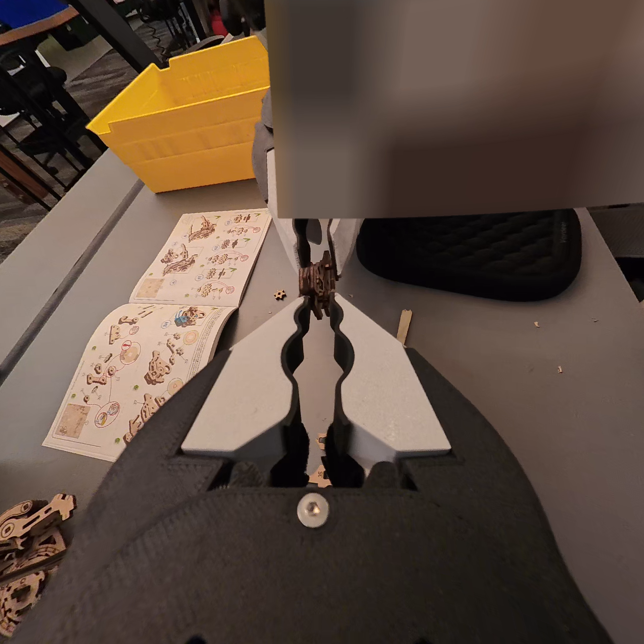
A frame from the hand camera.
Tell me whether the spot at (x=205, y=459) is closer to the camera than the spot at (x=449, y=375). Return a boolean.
True
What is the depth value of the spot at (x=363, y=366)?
About 8.8 cm
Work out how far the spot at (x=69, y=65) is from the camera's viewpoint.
About 404.0 cm
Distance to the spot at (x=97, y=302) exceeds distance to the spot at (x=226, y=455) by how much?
About 25.9 cm
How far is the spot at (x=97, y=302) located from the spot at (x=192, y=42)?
About 479.0 cm
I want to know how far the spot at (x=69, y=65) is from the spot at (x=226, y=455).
About 669.0 cm
